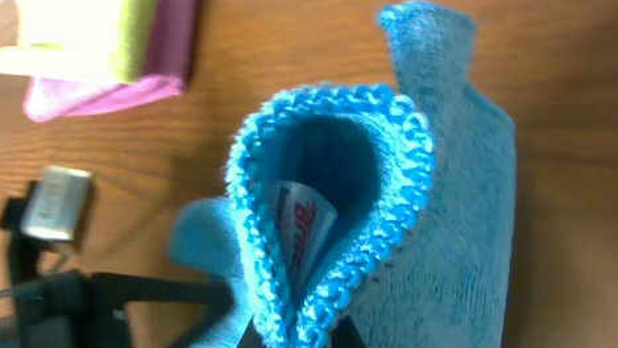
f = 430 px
Please tell me the depth of point 228,36 as seen from the camera. Measure in centimetres. Roughly is fine.
Answer:
about 32 cm
Identify the one closer to the camera: point 104,186 or point 340,28.
Answer:
point 340,28
Say how far point 573,220 is from point 104,186. Measure in centimetres. Roughly is fine.
Answer:
about 35 cm
point 431,79 further than 20 cm from cam
Answer:
no
Is point 74,315 farther from the camera than point 573,220, or is it the other way around?
Answer:
point 74,315
Depth to point 343,52, please. Measure in centimetres. Roughly is fine.
Answer:
about 25 cm
what is distance between point 431,79 and point 228,36
Measure in centimetres. Roughly is fine.
Answer:
about 24 cm
